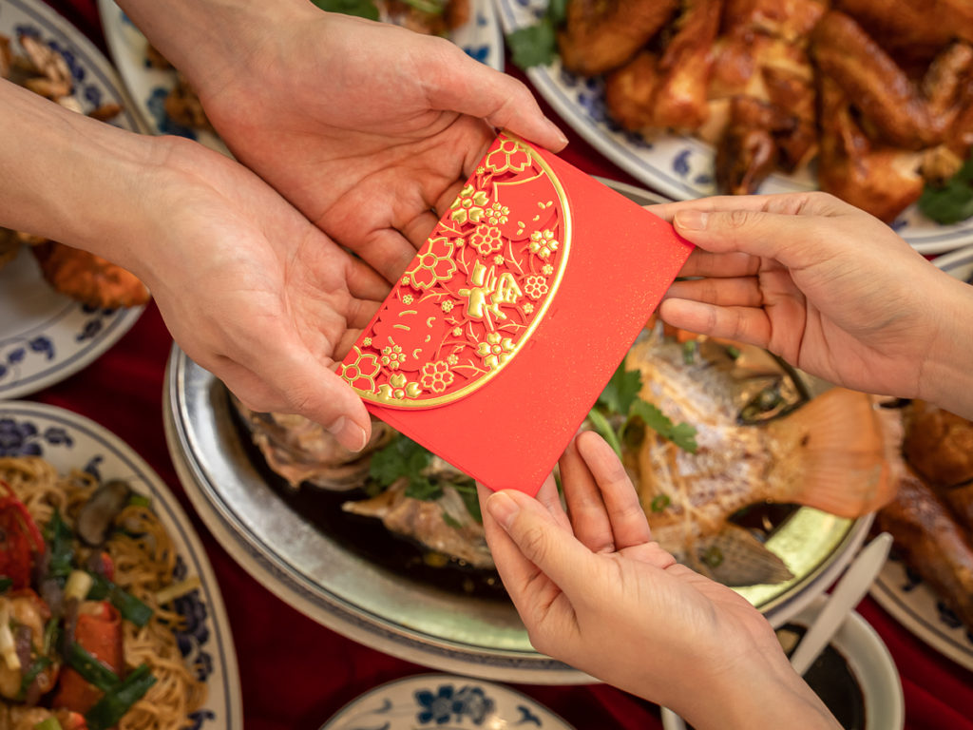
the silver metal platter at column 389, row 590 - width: 331 mm.
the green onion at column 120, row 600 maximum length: 46 mm.
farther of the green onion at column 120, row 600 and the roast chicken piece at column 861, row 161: The roast chicken piece.
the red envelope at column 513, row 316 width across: 116 mm.
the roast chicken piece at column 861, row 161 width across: 63 mm.
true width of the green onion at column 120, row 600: 12 mm.
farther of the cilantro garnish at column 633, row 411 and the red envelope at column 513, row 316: The cilantro garnish.
